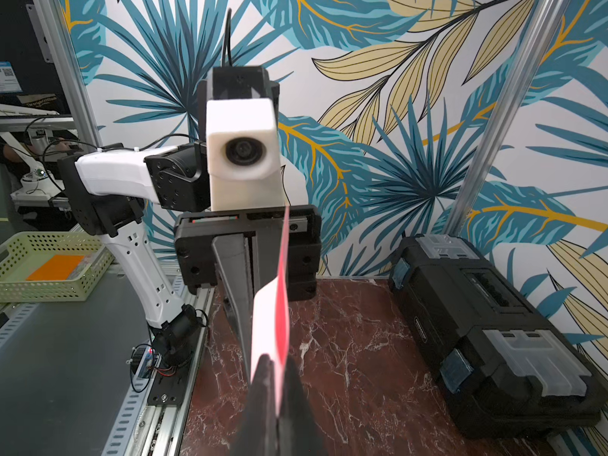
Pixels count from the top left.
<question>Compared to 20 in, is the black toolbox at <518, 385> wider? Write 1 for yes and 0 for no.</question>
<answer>0</answer>
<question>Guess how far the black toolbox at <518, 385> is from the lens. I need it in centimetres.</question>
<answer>approx. 40.9 cm</answer>
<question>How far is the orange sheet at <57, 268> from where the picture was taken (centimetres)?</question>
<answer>approx. 80.7 cm</answer>
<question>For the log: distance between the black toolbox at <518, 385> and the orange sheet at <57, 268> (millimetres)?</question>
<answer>approx. 1159 mm</answer>
